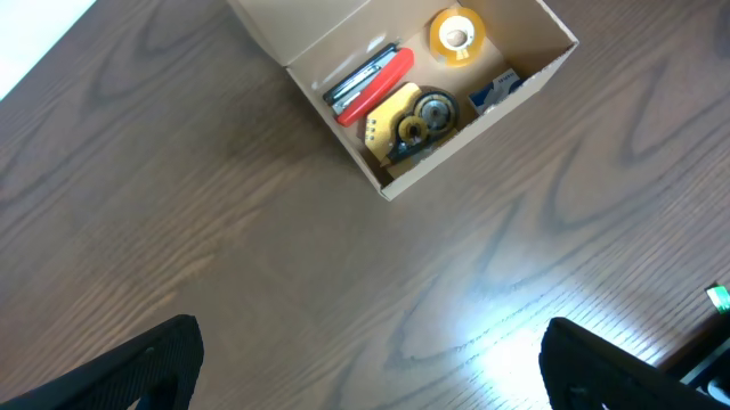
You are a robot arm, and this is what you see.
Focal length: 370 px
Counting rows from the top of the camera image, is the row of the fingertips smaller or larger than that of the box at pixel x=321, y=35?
larger

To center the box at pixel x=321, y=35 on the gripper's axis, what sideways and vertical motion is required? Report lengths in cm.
left by 3.9cm, up by 6.4cm

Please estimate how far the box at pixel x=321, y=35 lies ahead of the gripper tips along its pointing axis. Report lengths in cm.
26.8cm

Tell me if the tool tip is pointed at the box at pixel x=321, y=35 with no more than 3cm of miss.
no

